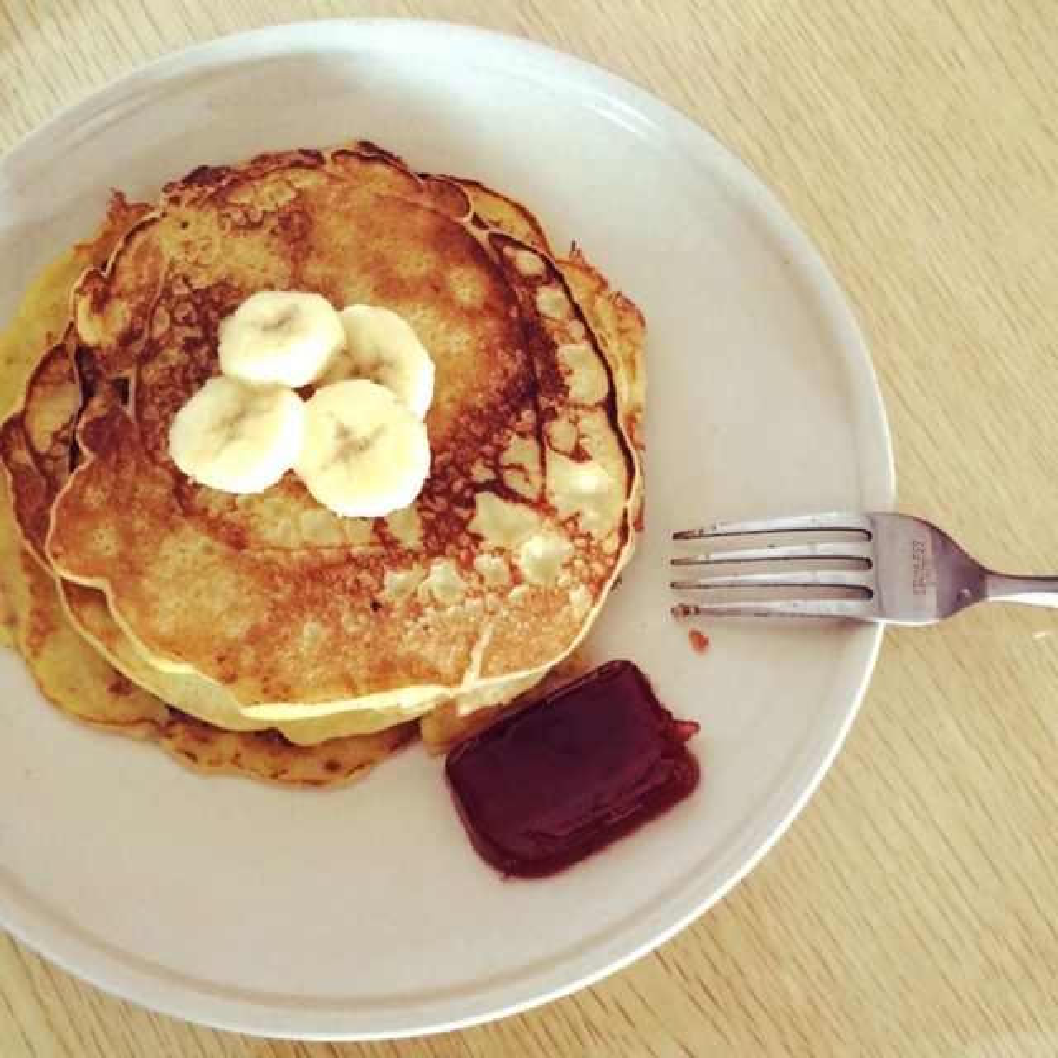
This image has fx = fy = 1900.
estimated 3D distance, the fork tine at pixel (784, 609) to the banana slice at pixel (362, 450) = 10.9 centimetres
depth of the fork tine at pixel (784, 609) = 45.4 centimetres
the pancake at pixel (291, 552) depth estimate = 44.1 centimetres
estimated 3D distance, the surface at (838, 430) to the pancake at pixel (291, 552) = 13.6 centimetres
depth reading for the banana slice at pixel (362, 450) = 42.3 centimetres
the surface at (357, 377) z distance from camera = 43.3 centimetres
the surface at (589, 187) camera depth = 48.2 centimetres
